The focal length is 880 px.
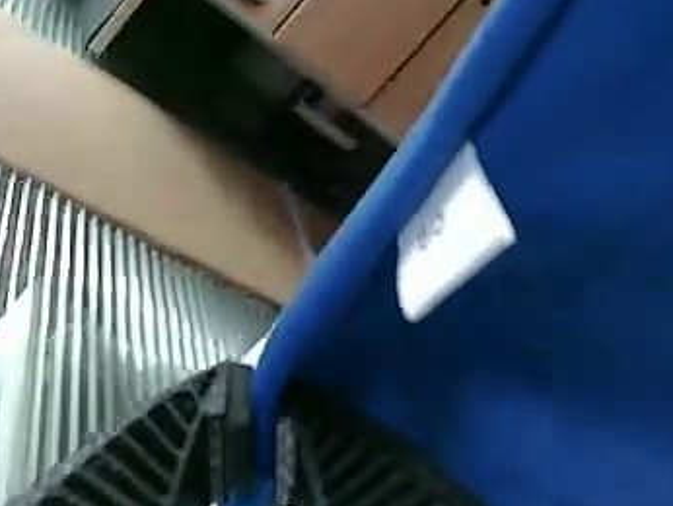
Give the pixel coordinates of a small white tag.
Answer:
(456, 238)

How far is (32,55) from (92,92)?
132mm

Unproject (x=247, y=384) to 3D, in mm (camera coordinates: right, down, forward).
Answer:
(-13, 19, 125)

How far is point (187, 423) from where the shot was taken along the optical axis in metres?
0.113

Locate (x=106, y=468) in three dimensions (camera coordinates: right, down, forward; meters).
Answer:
(-0.027, 0.025, 0.101)

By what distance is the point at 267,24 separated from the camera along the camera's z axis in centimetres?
161.3

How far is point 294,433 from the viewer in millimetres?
113

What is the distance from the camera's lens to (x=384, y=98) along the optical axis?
1.712 m

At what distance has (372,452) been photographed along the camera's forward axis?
107mm

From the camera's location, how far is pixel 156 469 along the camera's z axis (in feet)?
0.333

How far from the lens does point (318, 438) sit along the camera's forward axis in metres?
0.110

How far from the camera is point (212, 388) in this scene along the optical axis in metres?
0.122
